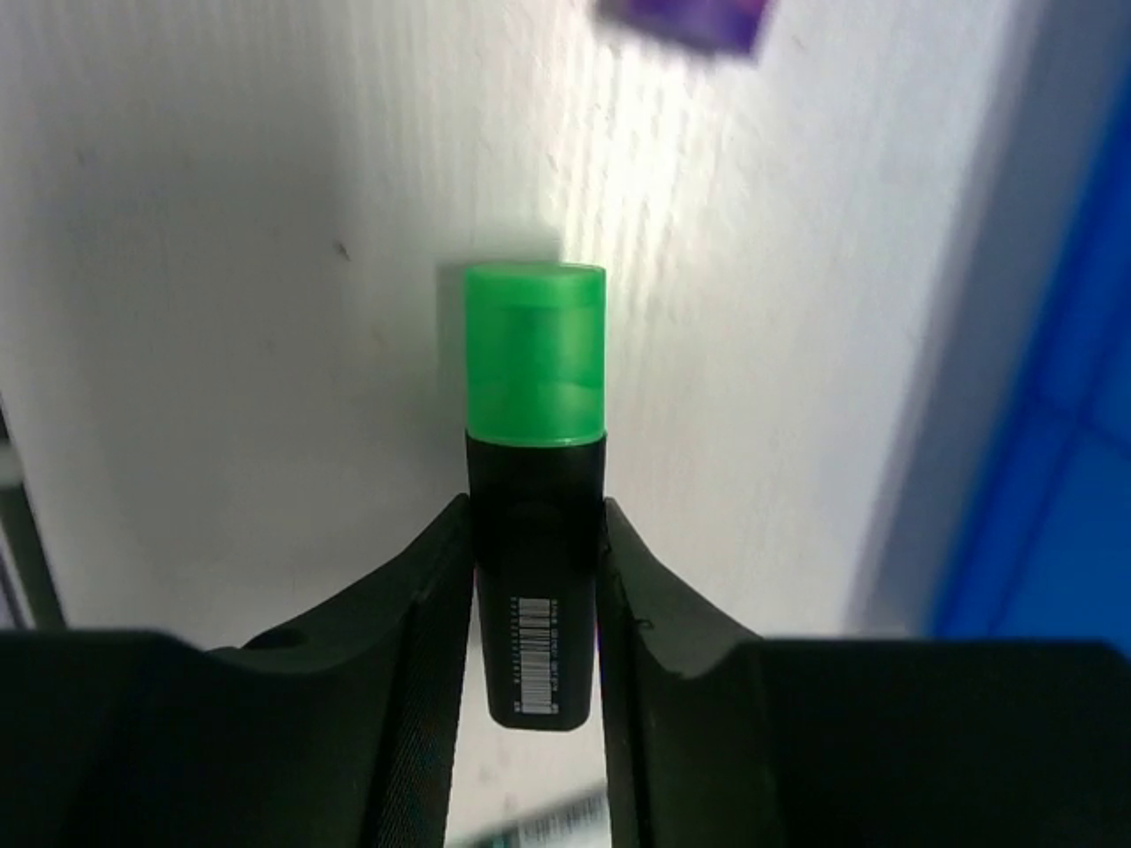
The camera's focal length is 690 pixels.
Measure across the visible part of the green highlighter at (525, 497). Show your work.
True size ≈ 2.6 cm
Endpoints: (470, 497), (601, 497)
Size in pixels = 601 − 470 = 131 px
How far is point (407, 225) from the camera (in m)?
0.135
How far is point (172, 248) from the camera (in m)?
0.129
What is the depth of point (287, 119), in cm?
12.3
